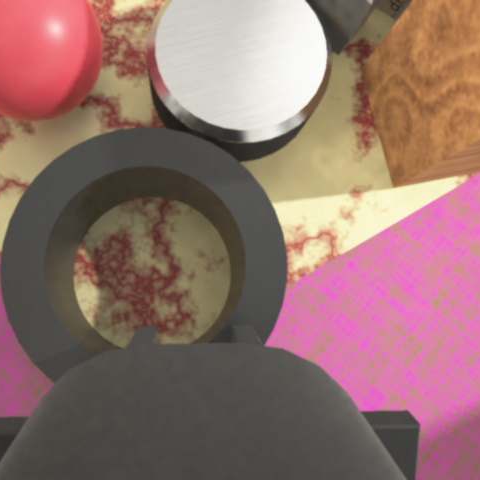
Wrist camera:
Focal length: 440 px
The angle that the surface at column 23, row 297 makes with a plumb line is 90°.
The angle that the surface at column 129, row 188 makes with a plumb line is 0°.
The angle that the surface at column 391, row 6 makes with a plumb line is 0°.
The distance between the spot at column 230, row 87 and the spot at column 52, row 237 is 9.9 centimeters.
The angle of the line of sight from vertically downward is 12°.
